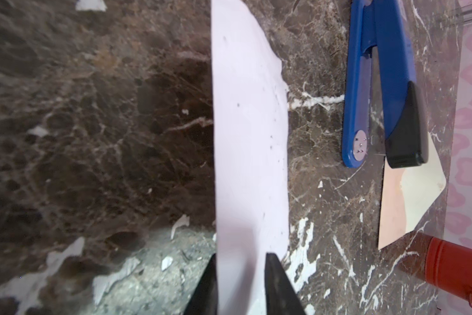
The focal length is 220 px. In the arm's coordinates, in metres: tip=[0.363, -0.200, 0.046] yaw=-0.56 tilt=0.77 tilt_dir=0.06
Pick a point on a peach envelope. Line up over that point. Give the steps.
Peach envelope: pixel (410, 196)
Going straight down, the gripper lands at: (241, 267)
Error right in the picture: about 0.353 m
Error up in the picture: about -0.040 m, after correcting for the viewing angle (in raw pixels, the point is above the landing spot)
Picture right, in the arm's axes = (cos(yaw), sin(yaw)) = (cos(-0.56), sin(-0.56)) = (0.847, -0.531)
Picture up, in the arm's axes = (-sin(yaw), cos(yaw)) = (0.531, 0.847)
Move = error right * picture right + error up * picture up = 0.353 * (0.847, -0.531) + (-0.040) * (0.531, 0.847) = (0.278, -0.221) m
Target = tip + move = (0.363, -0.200) + (0.278, -0.221) = (0.641, -0.421) m
Length of the move = sqrt(0.278^2 + (-0.221)^2) = 0.355 m
Lined up before moving (within 0.02 m)? 0.355 >= 0.02, so no
